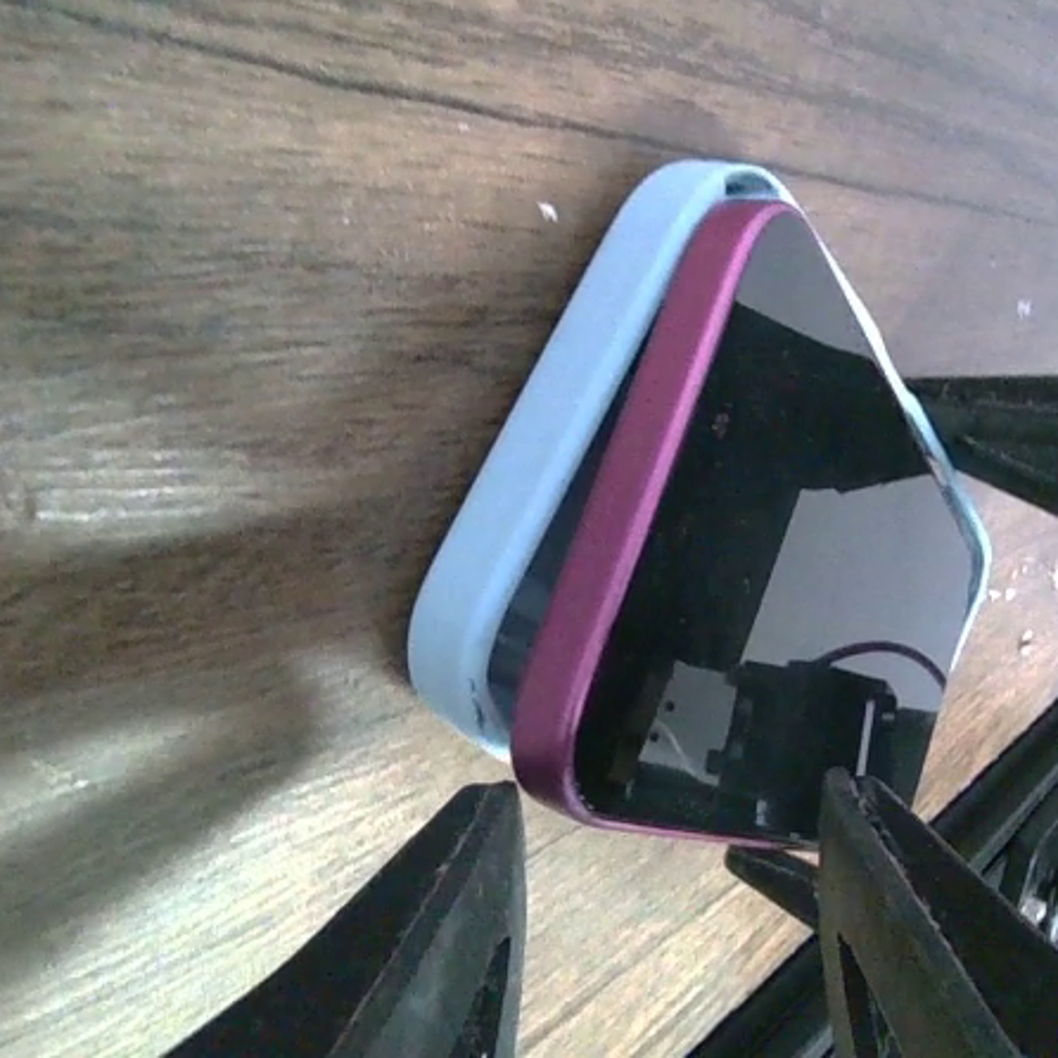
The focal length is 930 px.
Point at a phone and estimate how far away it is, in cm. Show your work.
Location: (755, 620)
Edges: (676, 832), (860, 301)
Apparent size = √((860 - 676)² + (832 - 301)²) = 562 px
Physical size ≈ 6.9 cm
Depth = focal length · physical size / apparent size = 930 · 6.9 / 562 = 11.4 cm
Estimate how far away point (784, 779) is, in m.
0.126
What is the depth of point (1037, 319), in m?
0.229
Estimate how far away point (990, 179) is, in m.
0.185
